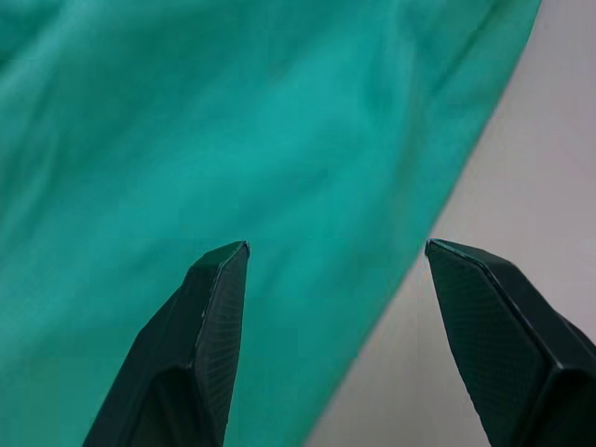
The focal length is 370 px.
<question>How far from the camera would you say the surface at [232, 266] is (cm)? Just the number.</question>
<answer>8.1</answer>
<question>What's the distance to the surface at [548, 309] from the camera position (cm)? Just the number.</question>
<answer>6.5</answer>
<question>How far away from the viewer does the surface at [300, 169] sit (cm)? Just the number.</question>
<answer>14.3</answer>
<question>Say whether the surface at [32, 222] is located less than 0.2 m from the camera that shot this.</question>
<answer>Yes.</answer>
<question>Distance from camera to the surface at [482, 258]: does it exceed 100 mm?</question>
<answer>No.</answer>
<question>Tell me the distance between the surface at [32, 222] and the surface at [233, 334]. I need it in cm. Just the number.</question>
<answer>10.3</answer>
